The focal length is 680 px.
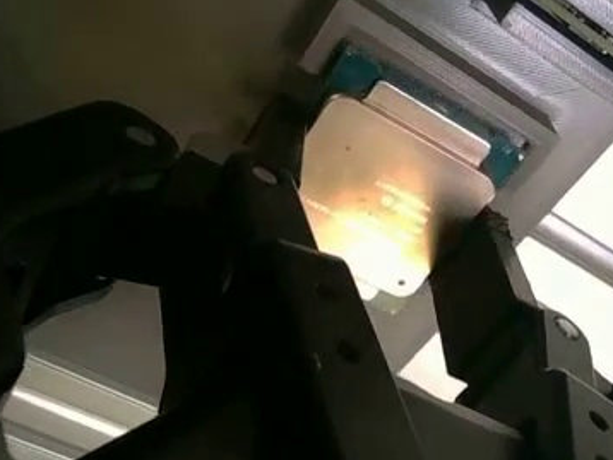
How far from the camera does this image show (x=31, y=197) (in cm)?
8.7

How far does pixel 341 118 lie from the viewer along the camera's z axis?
0.136m

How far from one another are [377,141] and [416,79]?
16 millimetres

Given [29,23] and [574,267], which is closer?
[29,23]

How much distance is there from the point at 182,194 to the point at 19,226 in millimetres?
32

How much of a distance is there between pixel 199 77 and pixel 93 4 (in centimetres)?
2.7

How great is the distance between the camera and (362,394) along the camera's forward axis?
0.240ft

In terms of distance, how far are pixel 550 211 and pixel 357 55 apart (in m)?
0.067

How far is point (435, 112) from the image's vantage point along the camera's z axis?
0.452 ft

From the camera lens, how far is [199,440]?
0.070 metres

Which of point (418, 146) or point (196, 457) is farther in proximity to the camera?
point (418, 146)

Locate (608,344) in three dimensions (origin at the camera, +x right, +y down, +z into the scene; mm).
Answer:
(93, 35, 202)

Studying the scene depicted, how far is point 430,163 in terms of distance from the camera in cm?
14.2

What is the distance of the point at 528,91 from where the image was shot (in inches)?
5.90

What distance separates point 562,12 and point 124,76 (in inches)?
3.74

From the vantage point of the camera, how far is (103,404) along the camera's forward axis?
0.738ft

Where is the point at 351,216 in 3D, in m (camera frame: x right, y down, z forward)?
(0.010, -0.003, 0.147)

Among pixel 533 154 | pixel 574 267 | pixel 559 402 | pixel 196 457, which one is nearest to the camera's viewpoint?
pixel 196 457

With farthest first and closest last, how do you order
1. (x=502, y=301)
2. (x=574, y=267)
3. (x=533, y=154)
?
(x=574, y=267) > (x=533, y=154) > (x=502, y=301)

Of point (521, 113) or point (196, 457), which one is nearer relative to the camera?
point (196, 457)

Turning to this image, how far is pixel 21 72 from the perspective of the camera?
15.6 cm

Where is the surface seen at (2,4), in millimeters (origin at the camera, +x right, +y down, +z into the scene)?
(-65, -48, 148)

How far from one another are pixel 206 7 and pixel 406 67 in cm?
4.5
